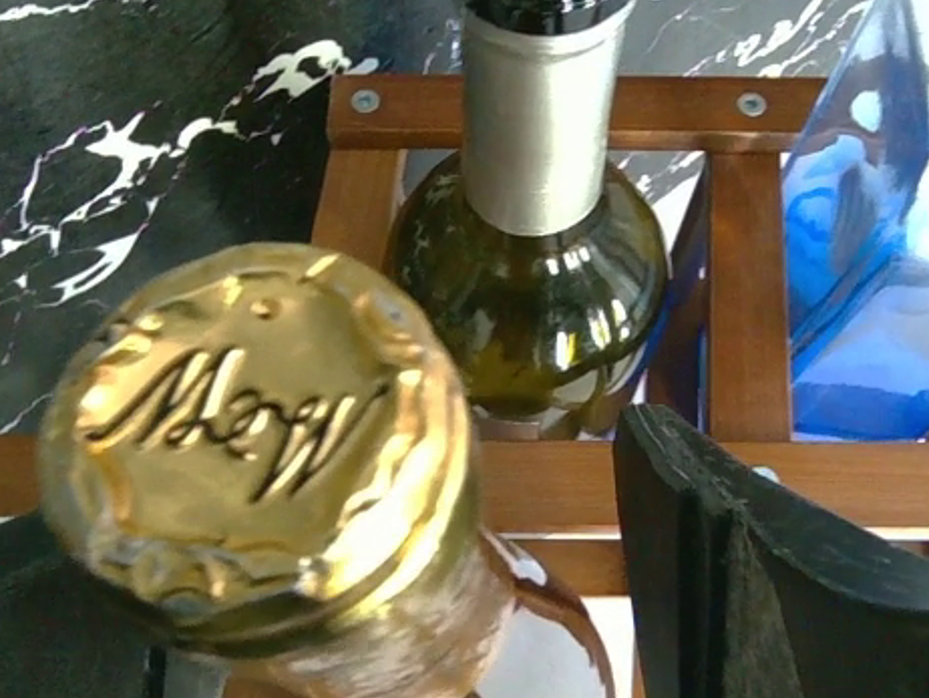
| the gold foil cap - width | 2.6 cm |
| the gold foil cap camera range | 5.6 cm |
